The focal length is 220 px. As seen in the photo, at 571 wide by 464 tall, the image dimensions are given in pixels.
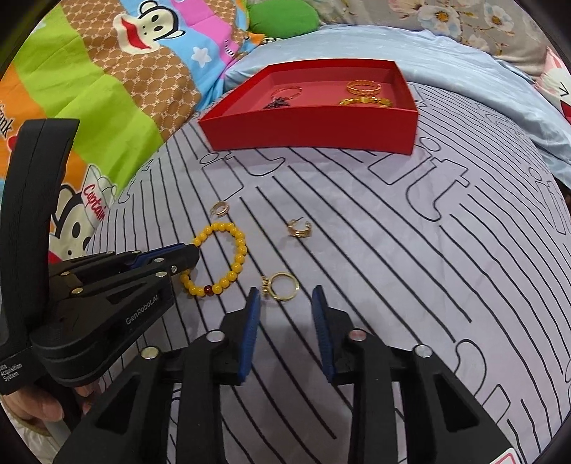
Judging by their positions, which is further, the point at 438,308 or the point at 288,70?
the point at 288,70

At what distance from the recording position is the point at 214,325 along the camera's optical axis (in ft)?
0.47

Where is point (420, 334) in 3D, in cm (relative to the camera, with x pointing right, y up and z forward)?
(8.1, -5.7, 10.8)

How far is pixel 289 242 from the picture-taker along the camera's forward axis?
165 millimetres

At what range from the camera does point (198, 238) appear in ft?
0.61

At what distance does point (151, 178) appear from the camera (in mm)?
273

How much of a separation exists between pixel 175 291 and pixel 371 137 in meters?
0.22

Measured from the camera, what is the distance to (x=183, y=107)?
0.36m

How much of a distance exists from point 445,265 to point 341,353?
0.11m

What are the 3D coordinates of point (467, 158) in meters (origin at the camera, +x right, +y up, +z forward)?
(0.197, 0.089, 0.168)

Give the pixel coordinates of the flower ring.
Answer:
[282, 286]

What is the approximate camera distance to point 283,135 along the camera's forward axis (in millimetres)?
213

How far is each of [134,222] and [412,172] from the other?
0.31 meters

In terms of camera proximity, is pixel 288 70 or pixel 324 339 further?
pixel 288 70

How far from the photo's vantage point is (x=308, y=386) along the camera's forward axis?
109mm

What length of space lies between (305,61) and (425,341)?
441 millimetres

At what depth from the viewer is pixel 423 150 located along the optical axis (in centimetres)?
18.4

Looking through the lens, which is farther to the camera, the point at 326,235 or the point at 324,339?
the point at 326,235
